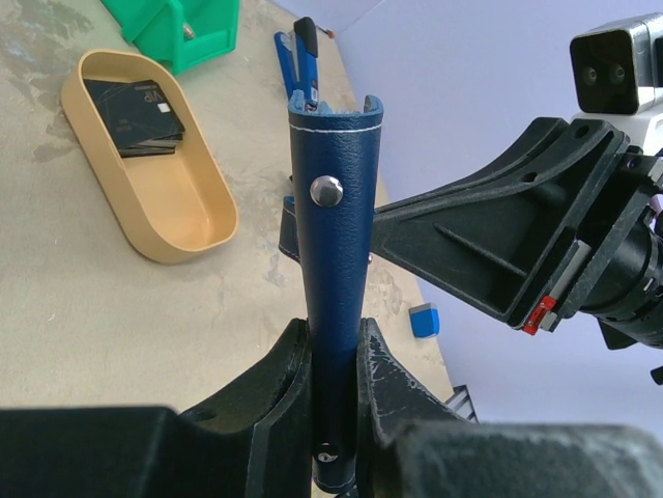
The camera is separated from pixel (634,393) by 62.1 cm.
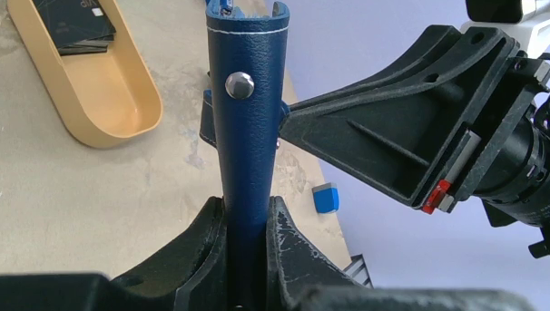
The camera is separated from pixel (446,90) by 19.6 cm.
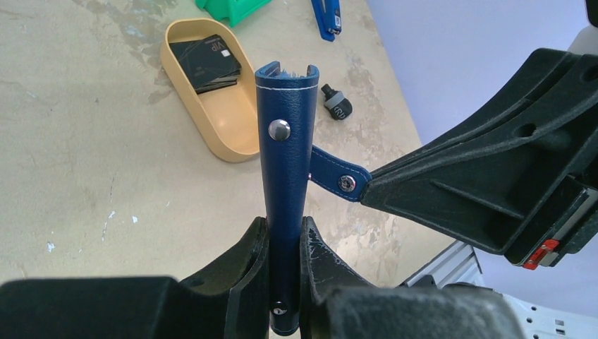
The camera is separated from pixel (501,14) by 57.6 cm.
